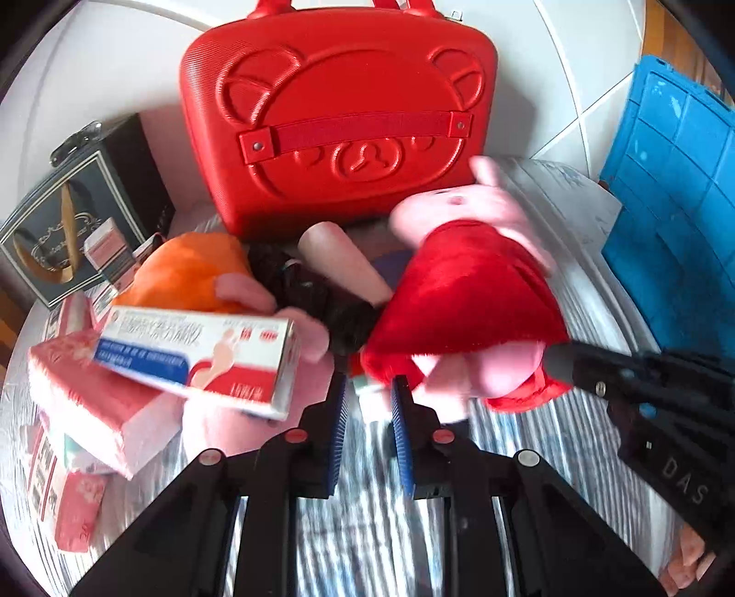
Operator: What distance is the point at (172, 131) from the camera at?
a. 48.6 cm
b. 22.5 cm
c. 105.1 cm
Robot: b
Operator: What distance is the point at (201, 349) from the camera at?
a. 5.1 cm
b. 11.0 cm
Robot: b
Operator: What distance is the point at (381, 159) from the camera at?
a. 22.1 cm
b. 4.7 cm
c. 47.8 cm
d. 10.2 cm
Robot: a
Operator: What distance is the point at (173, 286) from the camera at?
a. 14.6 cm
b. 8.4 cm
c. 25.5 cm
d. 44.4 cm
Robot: a
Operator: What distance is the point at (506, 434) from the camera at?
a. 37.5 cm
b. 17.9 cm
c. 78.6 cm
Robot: b
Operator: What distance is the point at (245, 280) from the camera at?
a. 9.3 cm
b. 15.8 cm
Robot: b
